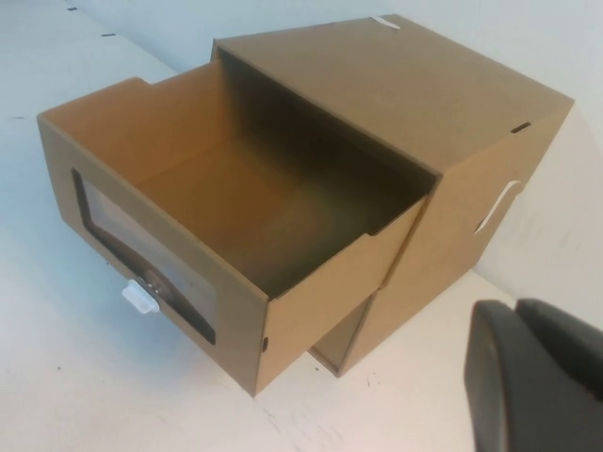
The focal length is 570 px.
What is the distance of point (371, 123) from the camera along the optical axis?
0.52 m

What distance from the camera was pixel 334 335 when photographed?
2.014 ft

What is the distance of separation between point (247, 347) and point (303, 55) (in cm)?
33.8

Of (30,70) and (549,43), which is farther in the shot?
(30,70)

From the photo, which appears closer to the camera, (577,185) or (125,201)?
(125,201)

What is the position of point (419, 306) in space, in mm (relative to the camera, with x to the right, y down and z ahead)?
(159, 94, 721)

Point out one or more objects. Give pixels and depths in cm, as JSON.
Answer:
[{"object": "drawer", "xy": [311, 283], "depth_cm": 39.7}, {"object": "outer sleeve", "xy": [405, 85], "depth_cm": 59.8}]

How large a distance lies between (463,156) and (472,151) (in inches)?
0.68

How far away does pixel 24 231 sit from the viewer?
715mm

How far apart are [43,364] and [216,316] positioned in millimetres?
243

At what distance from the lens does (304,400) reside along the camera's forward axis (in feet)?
1.97

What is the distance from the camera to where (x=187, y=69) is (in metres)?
1.12

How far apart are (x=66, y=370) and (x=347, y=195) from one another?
346mm

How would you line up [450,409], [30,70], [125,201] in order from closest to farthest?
[125,201] < [450,409] < [30,70]

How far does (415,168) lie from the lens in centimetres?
49.0

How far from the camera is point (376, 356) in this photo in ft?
2.20

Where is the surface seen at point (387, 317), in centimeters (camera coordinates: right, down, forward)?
(10.4, 9.5, 63.2)

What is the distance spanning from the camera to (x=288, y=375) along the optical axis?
0.62 meters
